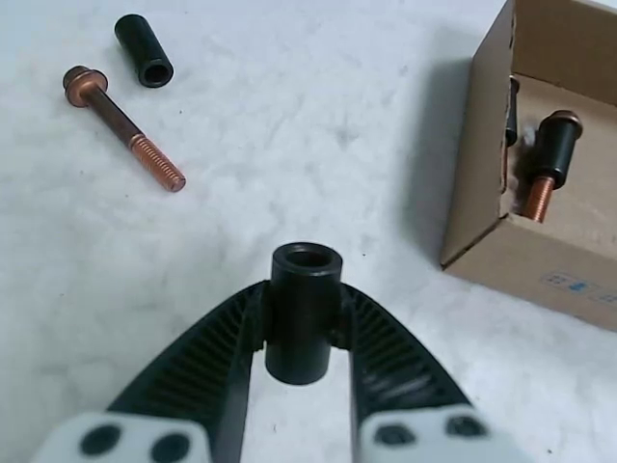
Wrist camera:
Pixel (332, 98) is how far from the camera?
[1] 12.5 centimeters [2] 23.5 centimeters

[2]

I need the actual distance from the held sleeve near (303, 313) to pixel (469, 281), not the on-screen one.
[1] 10.3 centimeters [2] 22.0 centimeters [3] 4.8 centimeters [4] 2.3 centimeters

[1]

the camera and the held sleeve near (303, 313) more than 20 centimeters apart?
[1] No [2] Yes

[1]

How far is the loose bolt near (123, 127) located from the loose sleeve near (143, 49)?
[1] 4.2 centimeters [2] 7.6 centimeters [3] 13.5 centimeters [4] 2.4 centimeters

[1]

What is the distance between pixel (65, 84) and pixel (535, 121), measured point to point?
[1] 24.0 centimeters [2] 6.8 centimeters [3] 45.2 centimeters [4] 12.7 centimeters

[1]

Distance of the loose bolt near (123, 127) from the lens?
[1] 40.1 centimeters [2] 19.7 centimeters [3] 9.7 centimeters

[2]

